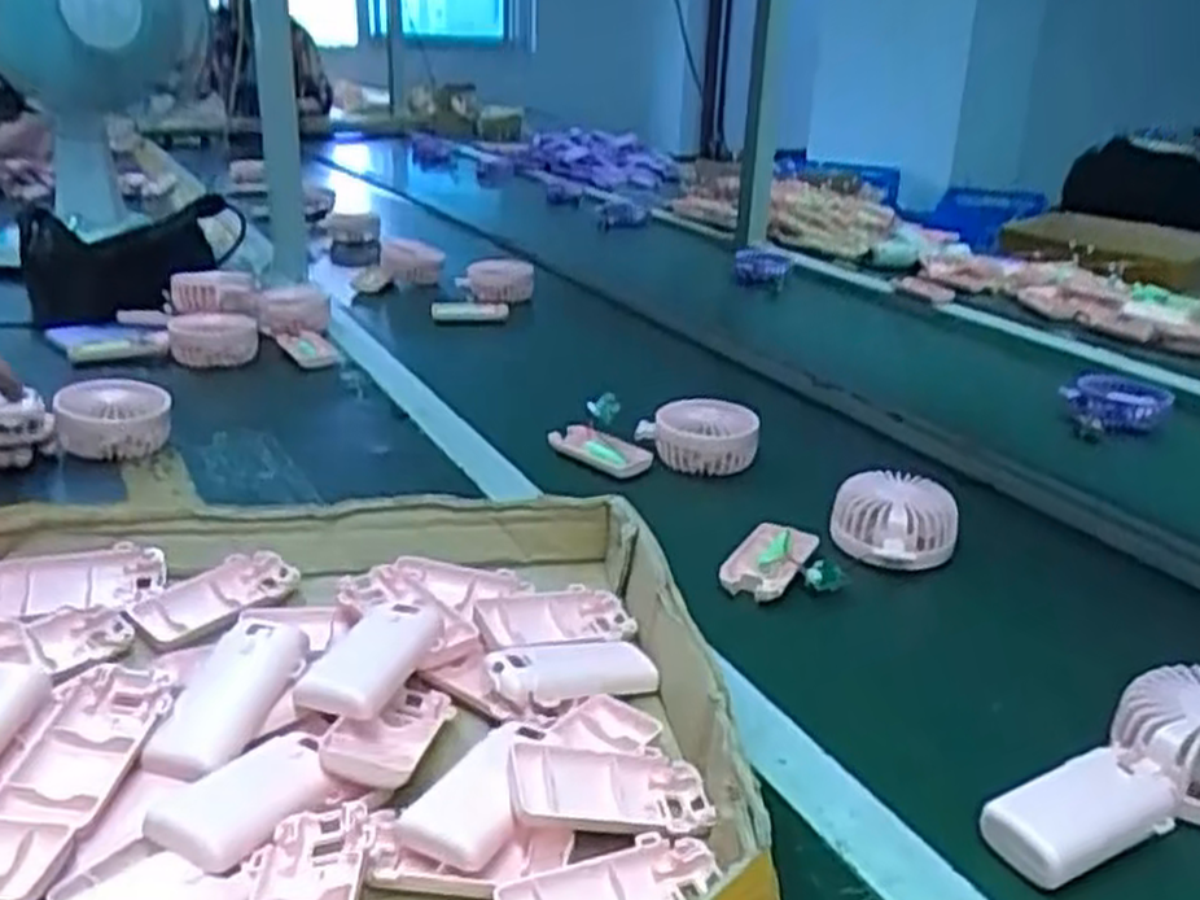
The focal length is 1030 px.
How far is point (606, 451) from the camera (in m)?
0.883
